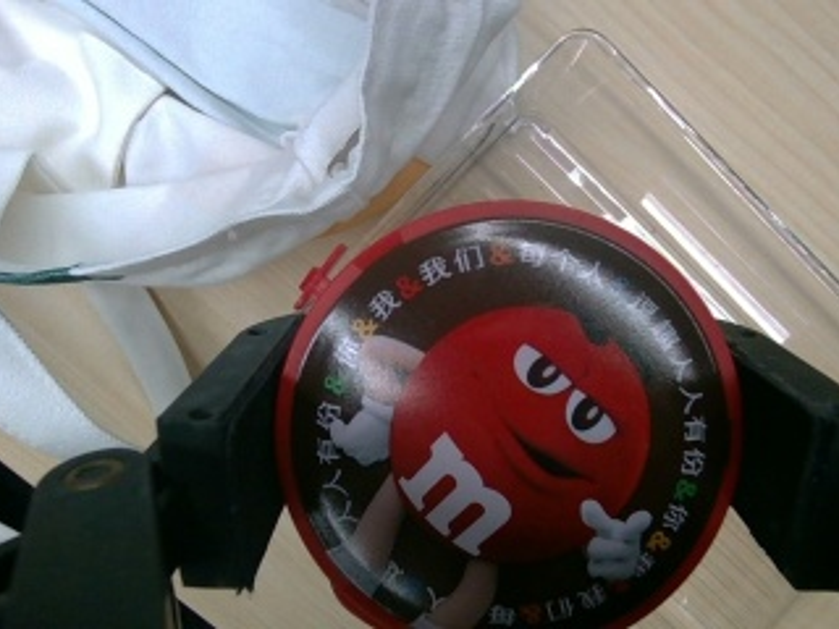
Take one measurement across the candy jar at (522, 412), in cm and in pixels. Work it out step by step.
True size ≈ 5.7 cm
Edge pixels: (279, 412), (738, 412)
Size in pixels = 738 − 279 = 459 px
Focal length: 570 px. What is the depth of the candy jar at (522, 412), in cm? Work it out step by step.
Distance from the camera = focal length × true size / size in pixels = 570 × 5.7 / 459 = 7.1 cm
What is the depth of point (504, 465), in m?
0.068
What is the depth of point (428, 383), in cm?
6.8
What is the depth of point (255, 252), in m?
0.165
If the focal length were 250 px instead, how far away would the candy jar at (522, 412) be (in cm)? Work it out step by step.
Distance from the camera = focal length × true size / size in pixels = 250 × 5.7 / 459 = 3.1 cm
